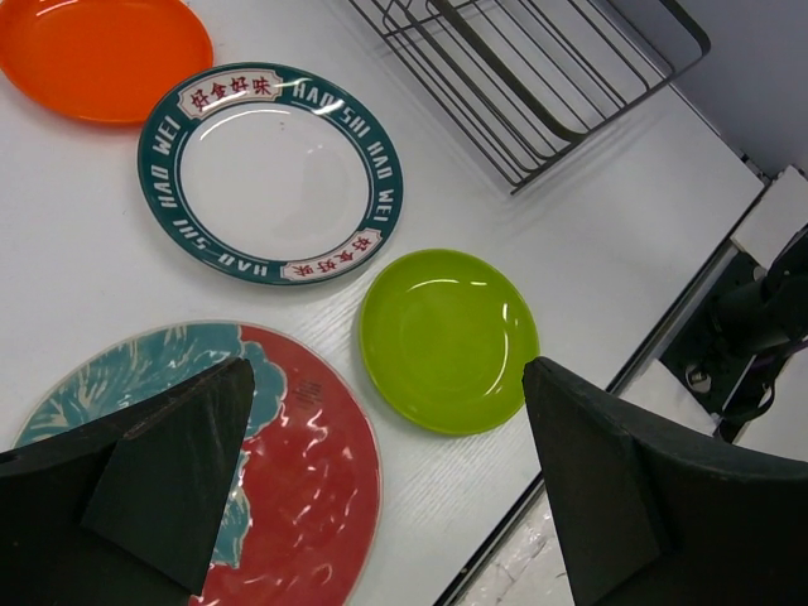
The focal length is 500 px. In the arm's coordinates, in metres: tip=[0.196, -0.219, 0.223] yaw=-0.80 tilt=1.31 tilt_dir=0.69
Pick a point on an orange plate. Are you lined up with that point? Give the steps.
Orange plate: at (96, 59)
Going straight down, the gripper lands at: (311, 451)
Error right in the image ≈ -0.189 m
Error up in the image ≈ 0.289 m
Image right, in the arm's axes = (cos(yaw), sin(yaw)) = (cos(-0.80), sin(-0.80)) = (0.697, -0.717)
Image up, in the arm's axes = (-sin(yaw), cos(yaw)) = (0.717, 0.697)
Move = error right × image right + error up × image up = -0.189 × (0.697, -0.717) + 0.289 × (0.717, 0.697) = (0.075, 0.337) m
Goal = tip + move = (0.196, -0.219) + (0.075, 0.337) = (0.271, 0.118) m
Length of the move = √(0.075² + 0.337²) = 0.345 m
Lined up (within 0.02 m)? 0.345 ≥ 0.02, so no
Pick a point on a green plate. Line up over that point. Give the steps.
Green plate: at (447, 328)
Going straight down, the gripper lands at: (311, 451)
Error right in the image ≈ 0.101 m
Error up in the image ≈ 0.100 m
Image right, in the arm's axes = (cos(yaw), sin(yaw)) = (cos(-0.80), sin(-0.80)) = (0.697, -0.717)
Image up, in the arm's axes = (-sin(yaw), cos(yaw)) = (0.717, 0.697)
Move = error right × image right + error up × image up = 0.101 × (0.697, -0.717) + 0.100 × (0.717, 0.697) = (0.142, -0.003) m
Goal = tip + move = (0.196, -0.219) + (0.142, -0.003) = (0.338, -0.222) m
Length of the move = √(0.142² + (-0.003)²) = 0.142 m
Lined up before moving (within 0.02 m)? 0.142 ≥ 0.02, so no
